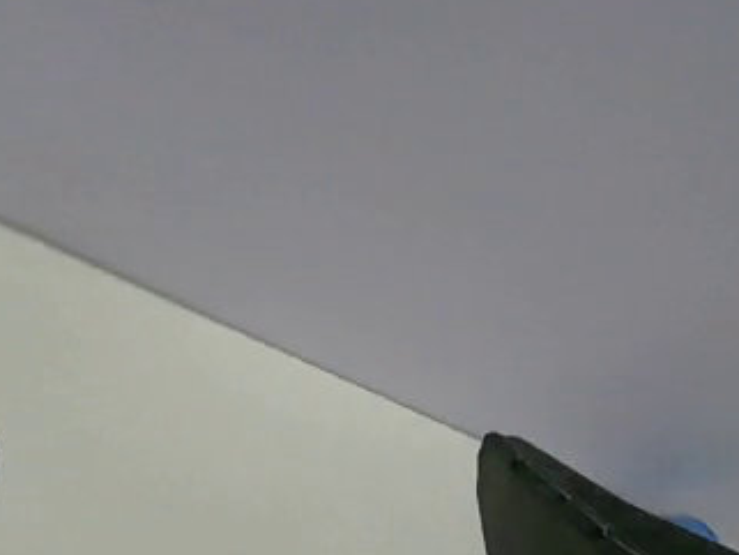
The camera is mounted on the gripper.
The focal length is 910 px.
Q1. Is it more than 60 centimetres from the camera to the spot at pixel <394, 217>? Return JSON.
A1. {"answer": false}

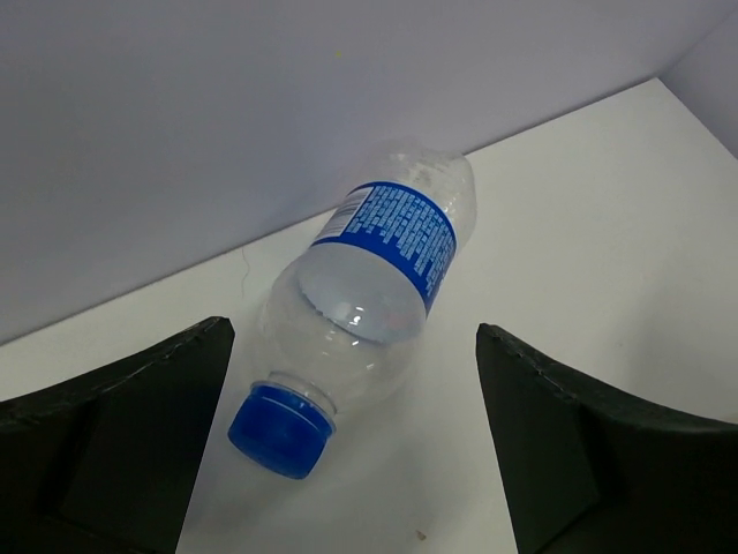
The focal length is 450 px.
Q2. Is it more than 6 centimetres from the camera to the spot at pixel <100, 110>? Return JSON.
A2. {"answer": true}

